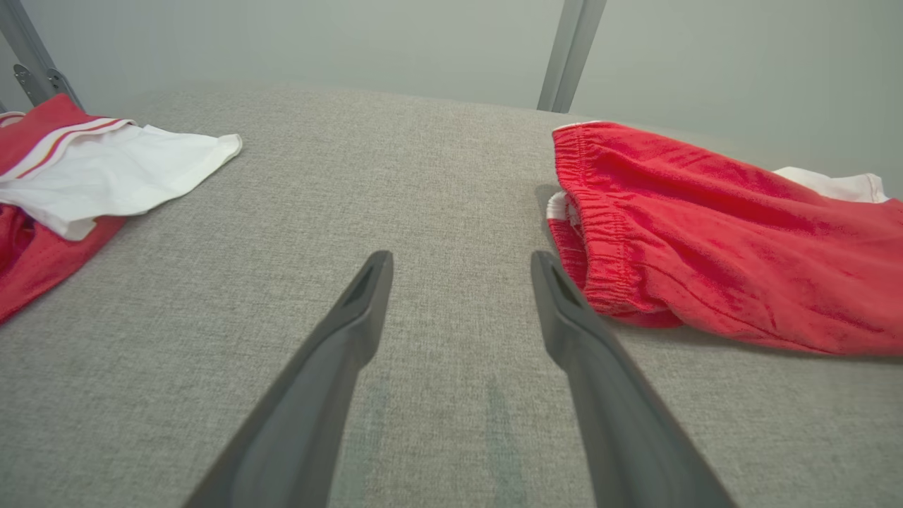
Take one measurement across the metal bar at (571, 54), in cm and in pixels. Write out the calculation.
True size ≈ 6.7 cm
Opposite edges: (552, 48), (586, 59)
Size in pixels = √((586 - 552)² + (59 - 48)²) = 36 px
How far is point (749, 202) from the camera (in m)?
0.196
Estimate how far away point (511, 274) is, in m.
0.187
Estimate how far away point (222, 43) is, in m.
0.615
